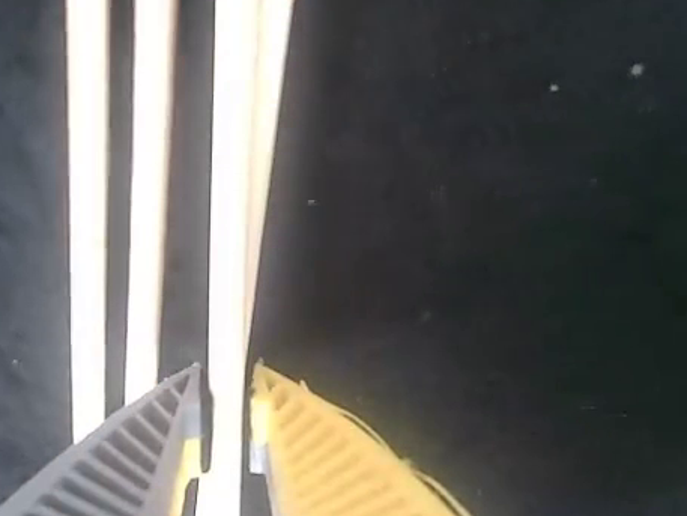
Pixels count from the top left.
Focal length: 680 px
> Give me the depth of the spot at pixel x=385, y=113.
142 mm.
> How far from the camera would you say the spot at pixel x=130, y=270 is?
146 mm.
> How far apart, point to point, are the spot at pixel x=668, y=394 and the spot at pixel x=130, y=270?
120 mm.
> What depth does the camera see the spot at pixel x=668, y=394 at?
151 mm.
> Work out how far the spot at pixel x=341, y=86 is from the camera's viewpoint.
141 mm.
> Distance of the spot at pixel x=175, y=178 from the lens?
142 mm.
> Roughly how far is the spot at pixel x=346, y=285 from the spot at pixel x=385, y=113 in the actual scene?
37 mm.
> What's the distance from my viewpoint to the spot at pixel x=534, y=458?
155 mm.
